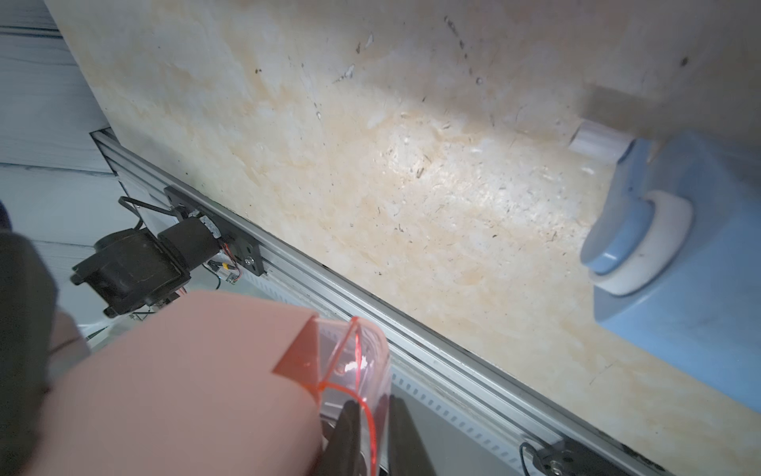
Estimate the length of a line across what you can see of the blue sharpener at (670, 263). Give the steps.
Actual size ≈ 9.0 cm
Edges: (670, 139), (670, 364)
Apparent size = 364 - 139 = 225 px
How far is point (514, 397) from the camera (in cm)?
26.5
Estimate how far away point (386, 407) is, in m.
0.095
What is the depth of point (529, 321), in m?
0.209
